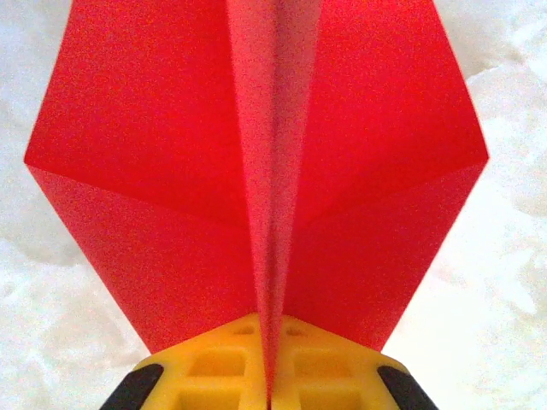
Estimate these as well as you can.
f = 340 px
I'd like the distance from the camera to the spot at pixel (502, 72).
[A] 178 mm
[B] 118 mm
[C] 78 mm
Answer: B
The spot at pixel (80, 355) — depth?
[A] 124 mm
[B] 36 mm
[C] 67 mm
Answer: A
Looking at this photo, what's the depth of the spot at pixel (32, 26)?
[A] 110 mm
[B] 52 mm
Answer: A
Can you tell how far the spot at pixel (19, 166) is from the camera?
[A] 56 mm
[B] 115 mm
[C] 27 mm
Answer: B
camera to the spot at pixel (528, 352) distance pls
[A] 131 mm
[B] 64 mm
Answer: A
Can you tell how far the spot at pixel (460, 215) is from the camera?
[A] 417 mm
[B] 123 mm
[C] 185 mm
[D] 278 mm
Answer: B
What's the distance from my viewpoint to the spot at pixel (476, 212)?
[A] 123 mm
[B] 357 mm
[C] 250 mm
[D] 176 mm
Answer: A
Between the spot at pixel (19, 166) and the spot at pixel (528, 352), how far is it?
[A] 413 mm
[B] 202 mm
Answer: B
